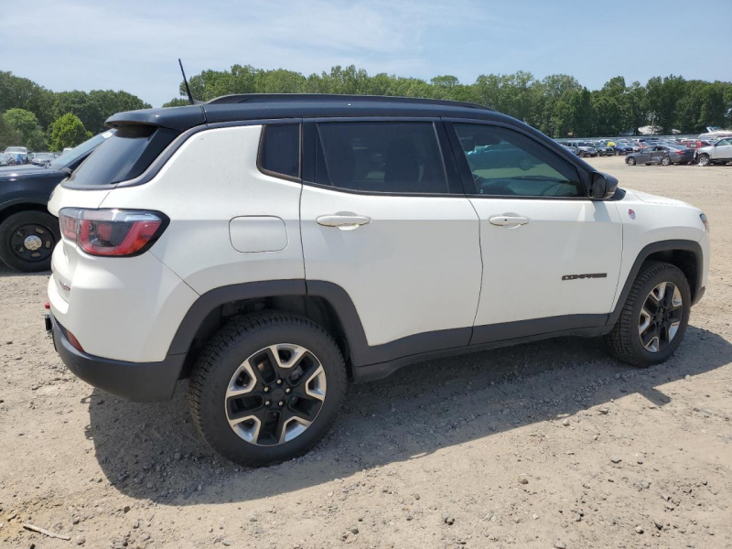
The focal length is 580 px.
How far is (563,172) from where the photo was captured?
3.85 m

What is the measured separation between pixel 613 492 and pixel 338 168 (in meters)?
2.18

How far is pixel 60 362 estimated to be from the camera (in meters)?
4.45

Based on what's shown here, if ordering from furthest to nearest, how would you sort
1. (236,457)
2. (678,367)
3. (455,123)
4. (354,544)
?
(678,367) > (455,123) > (236,457) > (354,544)

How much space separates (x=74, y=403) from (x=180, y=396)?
27.0 inches

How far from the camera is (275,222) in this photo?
2875mm

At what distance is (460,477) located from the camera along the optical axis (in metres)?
3.00

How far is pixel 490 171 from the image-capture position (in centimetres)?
365

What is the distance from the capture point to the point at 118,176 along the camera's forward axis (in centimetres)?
284

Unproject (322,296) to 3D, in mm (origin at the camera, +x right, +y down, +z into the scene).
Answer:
(-227, 117, 3023)

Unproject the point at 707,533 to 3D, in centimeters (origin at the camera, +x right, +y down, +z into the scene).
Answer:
(153, 116, 259)

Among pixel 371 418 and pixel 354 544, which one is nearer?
pixel 354 544

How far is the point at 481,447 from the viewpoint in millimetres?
3273

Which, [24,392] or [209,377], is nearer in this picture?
[209,377]

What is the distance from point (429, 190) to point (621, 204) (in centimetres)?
153

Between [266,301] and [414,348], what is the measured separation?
0.91 metres

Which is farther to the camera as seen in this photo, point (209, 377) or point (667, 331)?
point (667, 331)

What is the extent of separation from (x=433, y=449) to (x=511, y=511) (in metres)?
0.63

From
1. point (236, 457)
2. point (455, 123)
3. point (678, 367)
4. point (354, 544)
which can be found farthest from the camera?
point (678, 367)

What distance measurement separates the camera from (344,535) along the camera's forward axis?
2586mm

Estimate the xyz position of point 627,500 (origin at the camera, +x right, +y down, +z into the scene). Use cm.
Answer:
(127, 110, 281)

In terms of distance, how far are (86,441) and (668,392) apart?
3742mm

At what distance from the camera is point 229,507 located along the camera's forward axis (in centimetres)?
278
